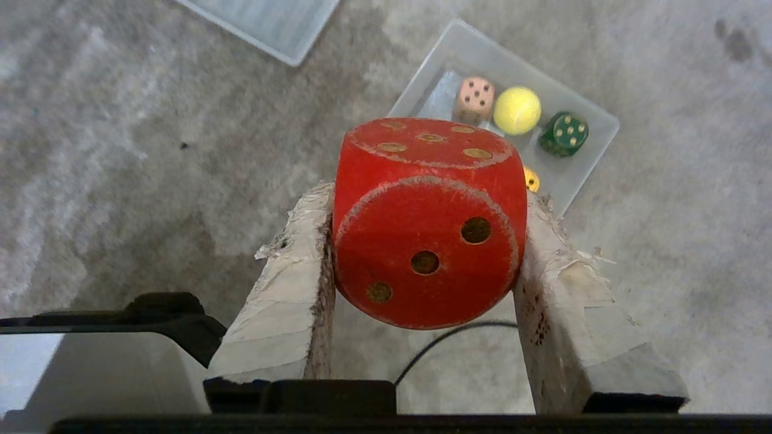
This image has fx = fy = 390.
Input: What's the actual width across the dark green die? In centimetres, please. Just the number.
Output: 5.4
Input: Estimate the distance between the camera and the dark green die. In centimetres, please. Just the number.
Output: 51.8
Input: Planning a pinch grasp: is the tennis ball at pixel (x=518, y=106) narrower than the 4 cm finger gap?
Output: no
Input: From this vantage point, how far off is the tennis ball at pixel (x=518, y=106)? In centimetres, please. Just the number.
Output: 51.6
